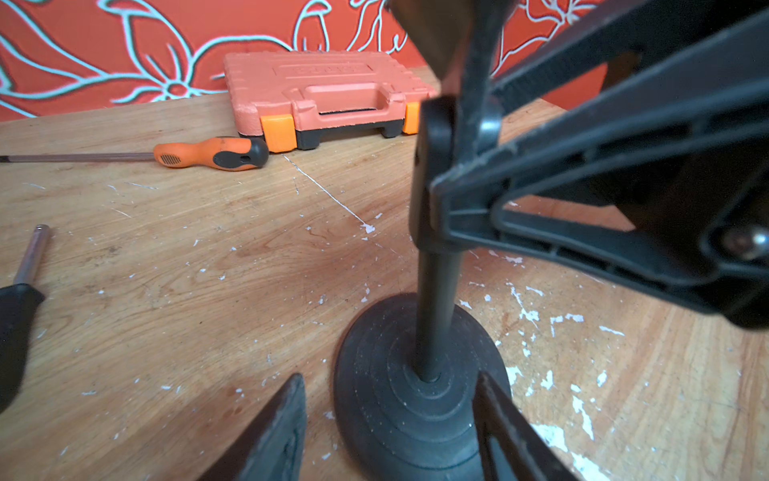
lateral and vertical TCP move to the orange tool case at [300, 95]: 10.6 cm to the left and 7.9 cm up.
lateral and vertical TCP move to the orange-handled screwdriver: 17.4 cm to the left and 3.1 cm up.
the orange tool case range from camera: 32.2 cm.
gripper advance needed to reach the orange-handled screwdriver: 22.5 cm.
